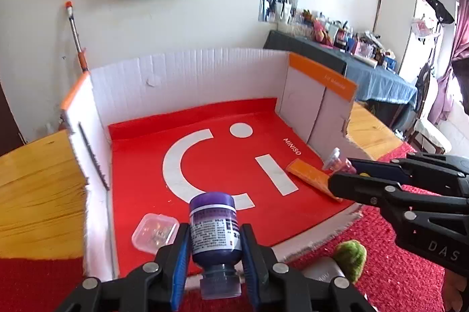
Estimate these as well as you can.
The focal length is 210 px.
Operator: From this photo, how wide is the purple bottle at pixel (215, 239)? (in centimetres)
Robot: Maybe 2.5 centimetres.
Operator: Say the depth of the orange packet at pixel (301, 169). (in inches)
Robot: Approximately 8.6 inches.
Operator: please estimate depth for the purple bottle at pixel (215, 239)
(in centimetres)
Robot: It's roughly 9.8 centimetres from the lens.
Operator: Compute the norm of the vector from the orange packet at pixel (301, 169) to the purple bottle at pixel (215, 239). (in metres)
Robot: About 0.159 metres.
